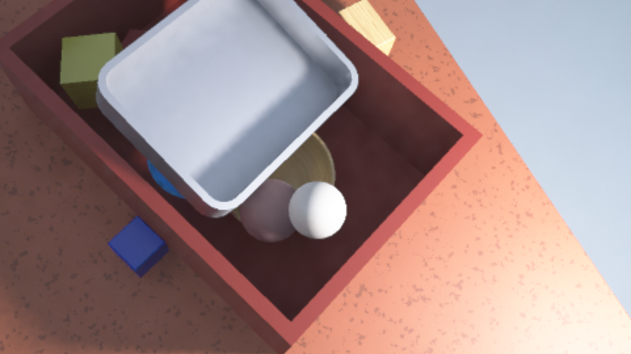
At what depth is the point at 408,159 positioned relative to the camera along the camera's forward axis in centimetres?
69.1

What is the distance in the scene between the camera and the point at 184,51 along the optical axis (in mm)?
579

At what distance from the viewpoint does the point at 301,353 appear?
615 millimetres

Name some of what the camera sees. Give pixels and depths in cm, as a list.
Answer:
- ball [316, 210]: 53.2 cm
- cube [85, 66]: 58.3 cm

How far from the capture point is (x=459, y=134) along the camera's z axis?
587mm

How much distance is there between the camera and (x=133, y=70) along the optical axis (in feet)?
1.829

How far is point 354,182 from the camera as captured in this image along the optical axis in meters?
0.680

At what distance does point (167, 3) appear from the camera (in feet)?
2.351
